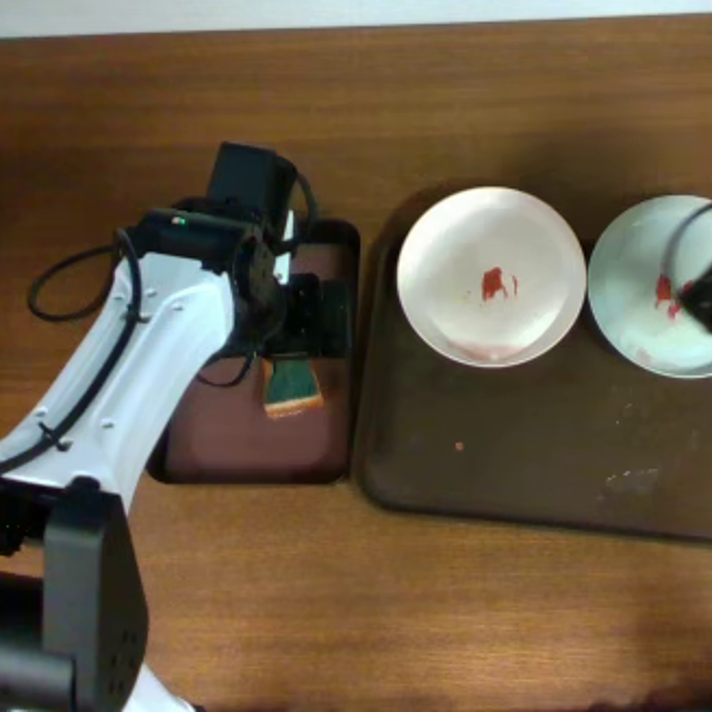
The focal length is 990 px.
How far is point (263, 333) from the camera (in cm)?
73.8
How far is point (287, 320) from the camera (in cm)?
77.3
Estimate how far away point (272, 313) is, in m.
0.73
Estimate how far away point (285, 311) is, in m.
0.76
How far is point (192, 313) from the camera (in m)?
0.56
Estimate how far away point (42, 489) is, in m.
0.45
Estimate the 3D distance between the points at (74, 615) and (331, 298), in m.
0.41
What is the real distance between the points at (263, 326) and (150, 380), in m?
0.21
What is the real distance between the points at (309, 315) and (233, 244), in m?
0.19
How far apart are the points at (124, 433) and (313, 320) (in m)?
0.30
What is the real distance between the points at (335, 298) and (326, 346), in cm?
4.2
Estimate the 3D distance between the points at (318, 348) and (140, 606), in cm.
31.3
